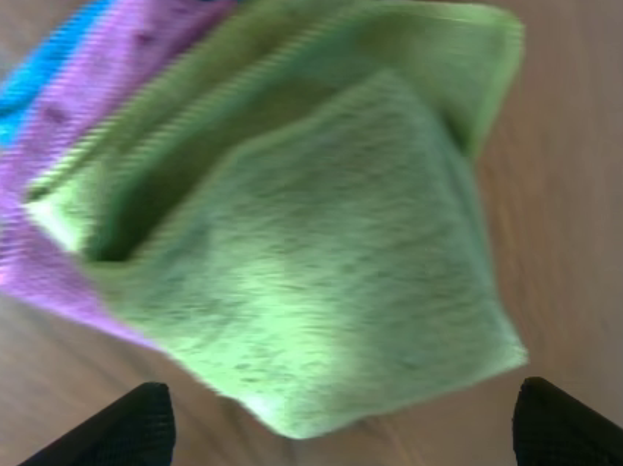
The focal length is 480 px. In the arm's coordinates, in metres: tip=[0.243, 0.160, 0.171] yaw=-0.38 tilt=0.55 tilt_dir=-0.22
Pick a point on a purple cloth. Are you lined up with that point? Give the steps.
Purple cloth: pixel (157, 19)
Going straight down, the gripper lands at: (149, 187)
Offset right in the image ≈ -0.004 m
Offset up in the image ≈ 0.075 m
Image right, in the arm's axes = (cos(yaw), sin(yaw)) = (cos(-0.38), sin(-0.38)) = (0.929, -0.371)
Image up, in the arm's axes = (-sin(yaw), cos(yaw)) = (0.371, 0.929)
Move = offset right × image right + offset up × image up = -0.004 × (0.929, -0.371) + 0.075 × (0.371, 0.929) = (0.024, 0.071) m
Target = tip + move = (0.243, 0.160) + (0.024, 0.071) = (0.267, 0.231) m
Distance to move = √(0.024² + 0.071²) = 0.075 m
Lined up (within 0.02 m)? 0.075 ≥ 0.02, so no
